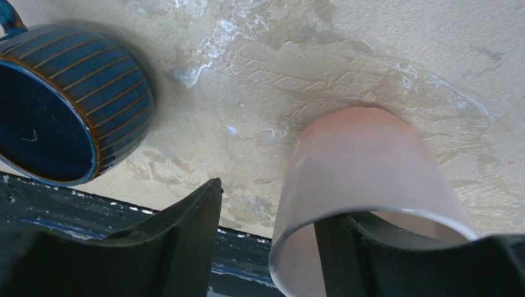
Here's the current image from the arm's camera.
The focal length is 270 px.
Should the hand be moved left or right to match up with the painted mug?
1: right
2: left
2
what's the forward distance to the painted mug from the fingertips along the gripper's axis
1: 8.7 centimetres
2: 19.0 centimetres
3: 1.8 centimetres
4: 4.0 centimetres
3
